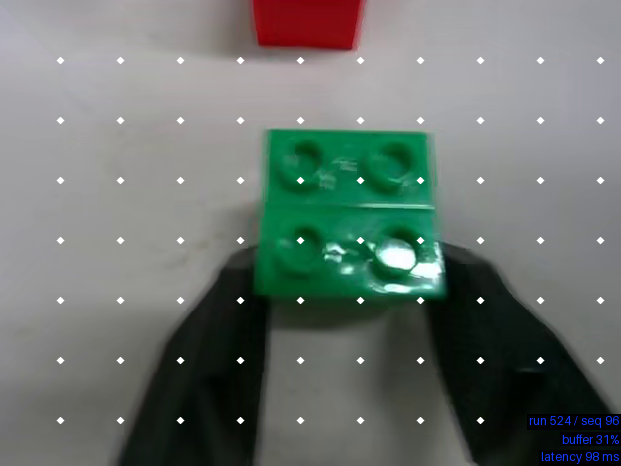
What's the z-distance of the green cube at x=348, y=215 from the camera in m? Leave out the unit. 0.076
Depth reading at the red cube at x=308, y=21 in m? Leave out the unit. 0.101
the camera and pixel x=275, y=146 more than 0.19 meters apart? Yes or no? no
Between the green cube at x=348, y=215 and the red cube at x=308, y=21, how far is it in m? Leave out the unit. 0.059
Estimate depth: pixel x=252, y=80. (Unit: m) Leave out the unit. 0.111
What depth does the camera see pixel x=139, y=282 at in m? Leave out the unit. 0.098
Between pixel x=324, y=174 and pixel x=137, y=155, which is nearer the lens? pixel x=324, y=174
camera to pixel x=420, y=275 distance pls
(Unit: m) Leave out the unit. 0.074
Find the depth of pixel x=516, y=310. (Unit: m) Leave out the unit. 0.071
